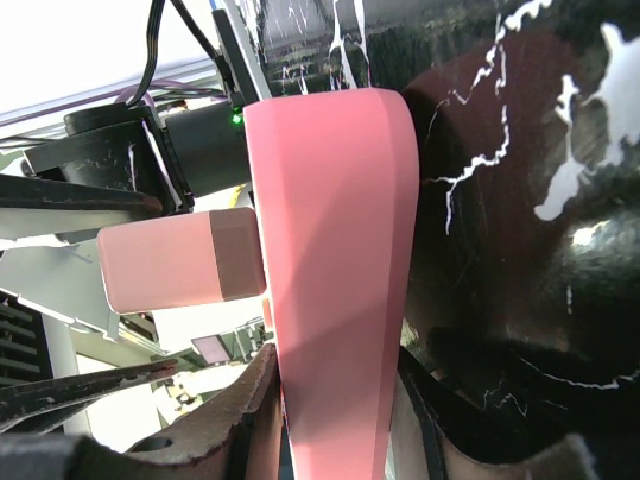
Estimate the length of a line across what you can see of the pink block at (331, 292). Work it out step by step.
Physical span ≈ 2.8 cm
Edges: (272, 301), (406, 282)
Span in the image = sqrt((406 - 272)^2 + (301 - 282)^2) = 135 px
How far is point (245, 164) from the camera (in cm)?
34.5
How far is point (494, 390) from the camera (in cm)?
9.7
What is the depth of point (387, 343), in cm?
11.1
